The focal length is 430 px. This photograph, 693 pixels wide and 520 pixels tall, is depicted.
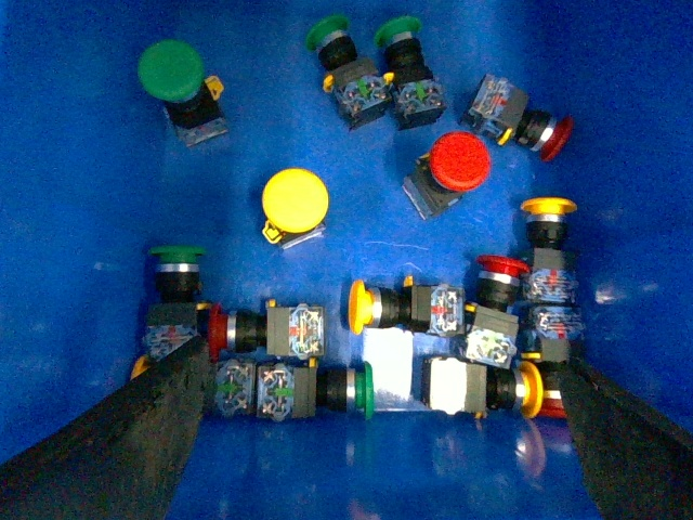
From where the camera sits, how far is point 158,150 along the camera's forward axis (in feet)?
0.98

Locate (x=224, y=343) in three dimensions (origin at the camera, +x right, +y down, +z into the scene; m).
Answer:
(-0.074, 0.048, 0.264)

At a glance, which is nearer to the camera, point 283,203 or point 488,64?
point 283,203

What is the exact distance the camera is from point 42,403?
7.13 inches

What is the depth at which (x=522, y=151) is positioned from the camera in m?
0.34

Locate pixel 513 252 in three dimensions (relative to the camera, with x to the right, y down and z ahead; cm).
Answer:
(12.3, -0.9, 31.5)

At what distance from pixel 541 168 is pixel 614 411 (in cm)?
27.8

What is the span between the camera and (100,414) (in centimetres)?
7.4

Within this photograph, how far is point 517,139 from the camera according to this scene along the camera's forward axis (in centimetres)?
32.1

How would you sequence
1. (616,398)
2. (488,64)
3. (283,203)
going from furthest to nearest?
(488,64) → (283,203) → (616,398)

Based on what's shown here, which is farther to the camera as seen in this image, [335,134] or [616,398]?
[335,134]

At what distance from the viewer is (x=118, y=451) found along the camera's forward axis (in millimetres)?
67

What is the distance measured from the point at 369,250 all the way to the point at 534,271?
11.1cm

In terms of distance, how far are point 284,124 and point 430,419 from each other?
0.753 ft

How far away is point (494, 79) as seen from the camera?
311mm

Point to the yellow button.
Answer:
[295, 197]

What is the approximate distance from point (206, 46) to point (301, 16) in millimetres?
78

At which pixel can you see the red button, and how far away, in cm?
[460, 161], 26.1 cm

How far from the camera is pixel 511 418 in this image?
27.1 cm
